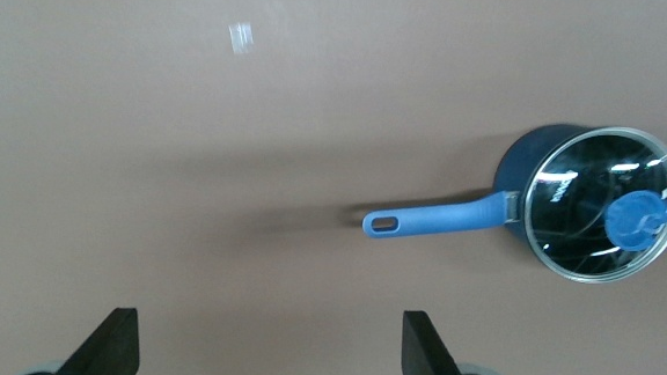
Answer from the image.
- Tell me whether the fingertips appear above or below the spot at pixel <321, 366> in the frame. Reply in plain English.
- In the frame, the fingertips are above the spot at pixel <321, 366>.
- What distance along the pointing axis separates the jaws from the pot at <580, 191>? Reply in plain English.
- The forward offset of the pot from the gripper's fingertips along the tool axis is 12 inches.
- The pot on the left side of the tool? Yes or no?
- No
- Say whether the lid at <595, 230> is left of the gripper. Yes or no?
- No
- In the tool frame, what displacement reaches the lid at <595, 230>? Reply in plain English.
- The TCP reaches the lid at <595, 230> after a tool-frame translation of 13 inches to the right, 2 inches down and 12 inches forward.
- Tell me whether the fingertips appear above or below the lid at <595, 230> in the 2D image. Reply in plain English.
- In the 2D image, the fingertips are below the lid at <595, 230>.
